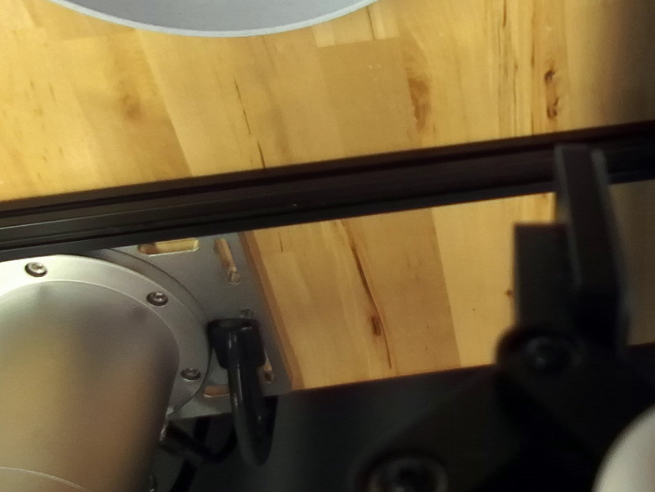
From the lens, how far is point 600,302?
0.104 metres

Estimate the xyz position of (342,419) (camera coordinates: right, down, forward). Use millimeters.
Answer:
(14, 137, 723)

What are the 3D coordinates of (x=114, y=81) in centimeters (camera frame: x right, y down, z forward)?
(-8.9, -7.0, 39.5)

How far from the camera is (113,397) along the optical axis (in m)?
0.412

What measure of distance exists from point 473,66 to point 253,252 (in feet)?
0.487

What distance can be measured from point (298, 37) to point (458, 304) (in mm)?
174

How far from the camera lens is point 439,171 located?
0.403 metres

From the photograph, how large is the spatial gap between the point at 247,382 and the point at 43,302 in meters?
0.111

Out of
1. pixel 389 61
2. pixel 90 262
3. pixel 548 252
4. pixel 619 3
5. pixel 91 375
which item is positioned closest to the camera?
pixel 548 252

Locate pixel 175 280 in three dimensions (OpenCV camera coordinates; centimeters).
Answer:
(-7.4, 1.7, 46.5)

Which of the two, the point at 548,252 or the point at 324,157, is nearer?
the point at 548,252

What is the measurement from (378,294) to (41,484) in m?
0.180

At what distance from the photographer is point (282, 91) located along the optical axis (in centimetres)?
39.3

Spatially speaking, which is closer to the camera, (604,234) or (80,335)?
(604,234)

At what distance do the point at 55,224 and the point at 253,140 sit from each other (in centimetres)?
10.2

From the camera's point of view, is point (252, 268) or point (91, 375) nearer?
point (91, 375)

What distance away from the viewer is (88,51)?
0.387 metres

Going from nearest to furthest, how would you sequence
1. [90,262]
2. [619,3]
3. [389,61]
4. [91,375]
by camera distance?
[619,3], [389,61], [91,375], [90,262]

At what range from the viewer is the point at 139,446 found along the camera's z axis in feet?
1.355

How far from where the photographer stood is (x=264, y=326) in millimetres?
485

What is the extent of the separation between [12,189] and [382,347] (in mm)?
200

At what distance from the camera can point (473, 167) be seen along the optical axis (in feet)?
1.314

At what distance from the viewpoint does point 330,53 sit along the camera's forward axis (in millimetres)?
378
